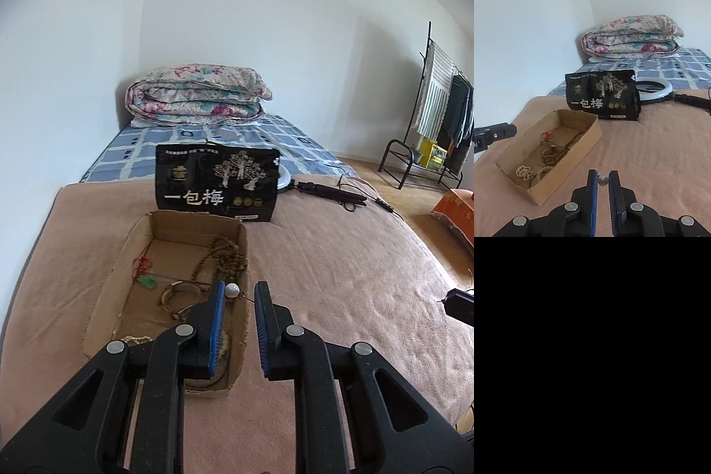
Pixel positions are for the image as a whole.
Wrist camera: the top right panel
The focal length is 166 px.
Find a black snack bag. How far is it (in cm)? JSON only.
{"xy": [602, 96], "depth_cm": 50.2}
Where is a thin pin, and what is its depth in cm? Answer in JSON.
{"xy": [603, 180], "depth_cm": 12.9}
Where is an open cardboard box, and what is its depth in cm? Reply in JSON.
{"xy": [588, 140], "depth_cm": 40.2}
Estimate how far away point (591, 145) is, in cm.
42.7
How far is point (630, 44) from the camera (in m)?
1.081
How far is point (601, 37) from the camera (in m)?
1.080
